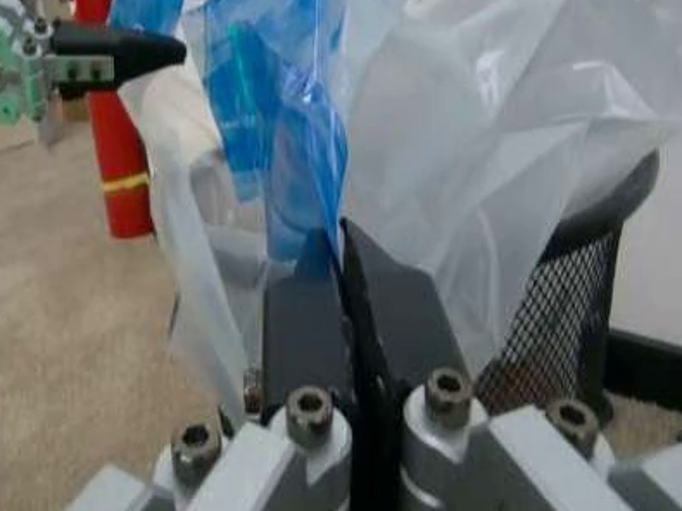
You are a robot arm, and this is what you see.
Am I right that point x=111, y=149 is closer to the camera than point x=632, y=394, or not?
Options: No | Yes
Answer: No
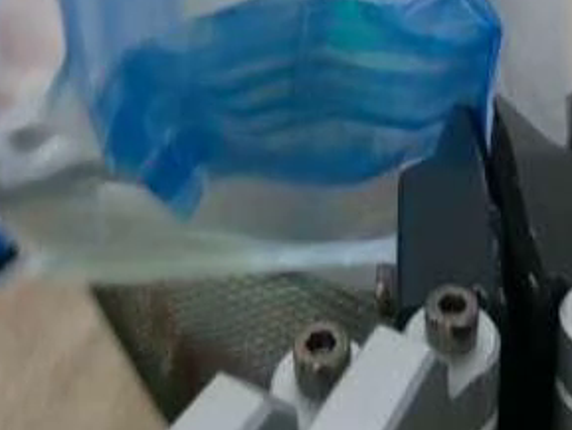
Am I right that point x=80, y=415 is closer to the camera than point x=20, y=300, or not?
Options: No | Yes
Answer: Yes
